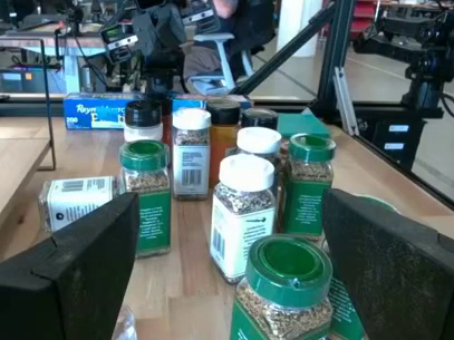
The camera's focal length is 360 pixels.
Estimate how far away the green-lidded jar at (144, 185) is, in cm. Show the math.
Real span ~ 11.1 cm
Opposite edges: (142, 140), (149, 255)
Apparent span = sqrt((149 - 142)**2 + (255 - 140)**2) = 115 px
Depth = focal length * real span / apparent span = 360 * 11.1 / 115 = 34.7 cm
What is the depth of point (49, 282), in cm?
5.7
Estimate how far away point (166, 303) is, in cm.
30.1
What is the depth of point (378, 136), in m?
0.83
